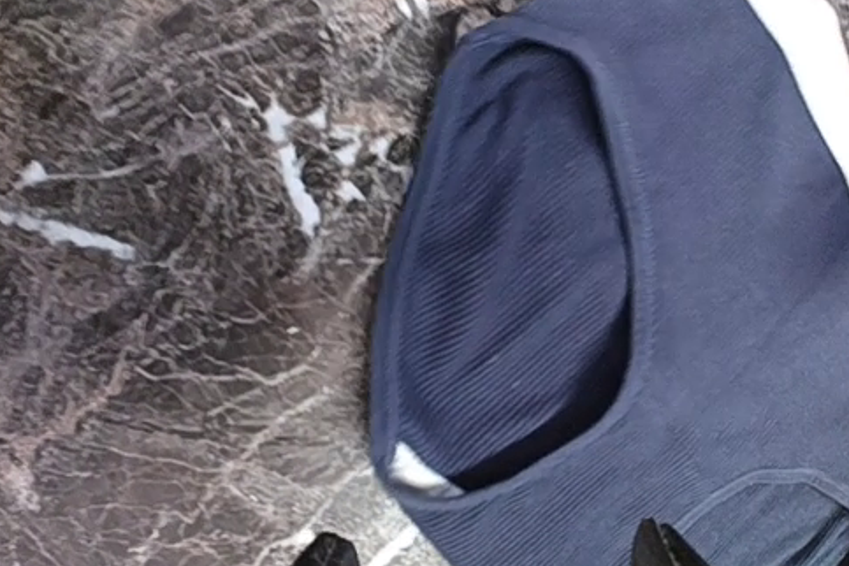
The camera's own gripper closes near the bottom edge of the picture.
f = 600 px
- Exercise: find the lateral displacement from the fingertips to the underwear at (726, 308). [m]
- 0.084 m to the right
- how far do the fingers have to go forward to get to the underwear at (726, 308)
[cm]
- Approximately 11.3 cm
